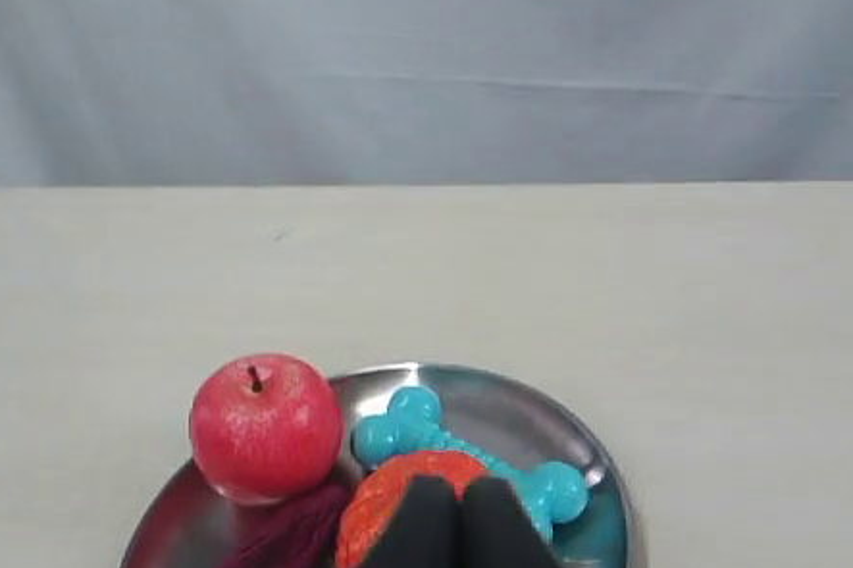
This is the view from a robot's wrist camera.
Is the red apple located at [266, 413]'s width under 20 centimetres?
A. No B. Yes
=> B.
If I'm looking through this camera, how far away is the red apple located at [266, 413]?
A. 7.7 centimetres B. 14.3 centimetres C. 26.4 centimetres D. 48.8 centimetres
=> D.
